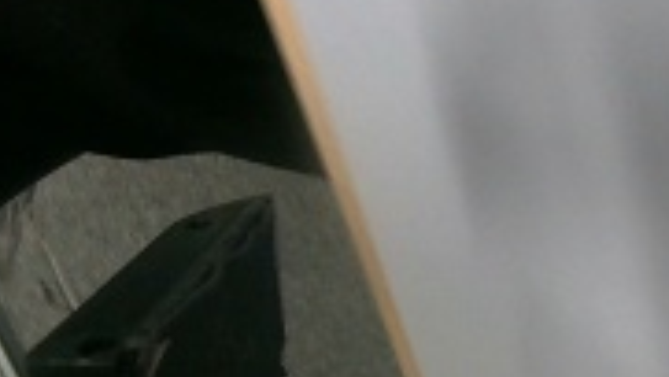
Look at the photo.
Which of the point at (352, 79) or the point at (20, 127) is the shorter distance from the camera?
The point at (352, 79)

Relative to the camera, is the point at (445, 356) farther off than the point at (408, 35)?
Yes

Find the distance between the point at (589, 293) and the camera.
Roughly 14.2 centimetres

